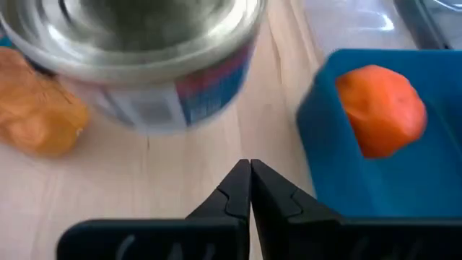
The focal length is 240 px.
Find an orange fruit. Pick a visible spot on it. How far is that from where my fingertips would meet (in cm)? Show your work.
Where the fingertips would meet: at (252, 168), depth: about 10.9 cm
Orange fruit: at (384, 107), depth: about 15.2 cm
Forward = object depth - fingertip depth = 15.2 - 10.9 = 4.3 cm
Right of the fingertips: about 9.1 cm
Down from the fingertips: about -3.2 cm
Distance = sqrt(forward^2 + right^2 + down^2) = sqrt(4.3^2 + 9.1^2 + (-3.2)^2) = 10.6 cm
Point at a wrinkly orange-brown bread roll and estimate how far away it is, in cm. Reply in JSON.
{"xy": [44, 114], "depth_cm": 13.5}
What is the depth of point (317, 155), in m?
0.186
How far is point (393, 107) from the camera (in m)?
0.153
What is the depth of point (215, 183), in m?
0.179
